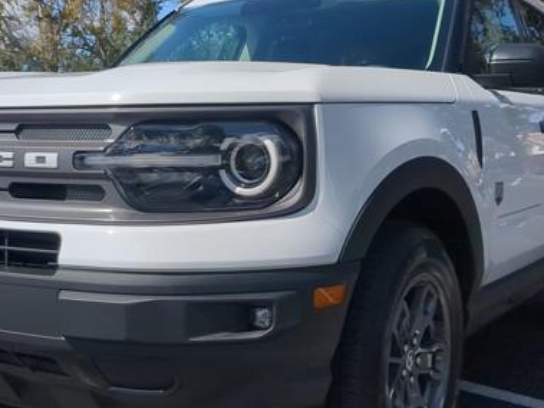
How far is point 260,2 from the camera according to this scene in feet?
13.5

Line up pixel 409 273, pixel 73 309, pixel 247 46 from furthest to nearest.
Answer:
pixel 247 46 → pixel 409 273 → pixel 73 309

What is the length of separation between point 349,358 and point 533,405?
1809 millimetres

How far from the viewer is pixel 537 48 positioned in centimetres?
348

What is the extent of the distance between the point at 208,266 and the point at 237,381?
13.7 inches

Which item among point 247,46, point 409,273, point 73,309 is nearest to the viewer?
point 73,309

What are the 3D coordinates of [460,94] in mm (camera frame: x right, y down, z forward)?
(720, -422, 3271)

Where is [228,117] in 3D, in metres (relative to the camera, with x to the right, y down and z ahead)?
(-0.12, -0.24, 2.32)

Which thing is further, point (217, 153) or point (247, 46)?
point (247, 46)

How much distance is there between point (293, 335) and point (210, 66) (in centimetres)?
98

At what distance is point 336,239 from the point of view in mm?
2390

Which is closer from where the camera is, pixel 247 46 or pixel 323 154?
pixel 323 154

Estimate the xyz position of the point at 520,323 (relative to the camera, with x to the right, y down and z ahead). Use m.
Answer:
(1.64, 0.79, 5.71)

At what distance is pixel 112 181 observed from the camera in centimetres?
231

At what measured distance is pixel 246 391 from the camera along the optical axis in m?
2.36

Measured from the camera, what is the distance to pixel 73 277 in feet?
7.38

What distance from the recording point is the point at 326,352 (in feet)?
8.02

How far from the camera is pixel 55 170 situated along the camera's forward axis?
238 cm

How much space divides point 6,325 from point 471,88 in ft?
6.68

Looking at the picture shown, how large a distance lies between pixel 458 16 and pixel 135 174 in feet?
6.23

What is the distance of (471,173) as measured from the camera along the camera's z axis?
3248 millimetres

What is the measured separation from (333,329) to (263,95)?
2.29 ft

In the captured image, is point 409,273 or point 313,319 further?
point 409,273
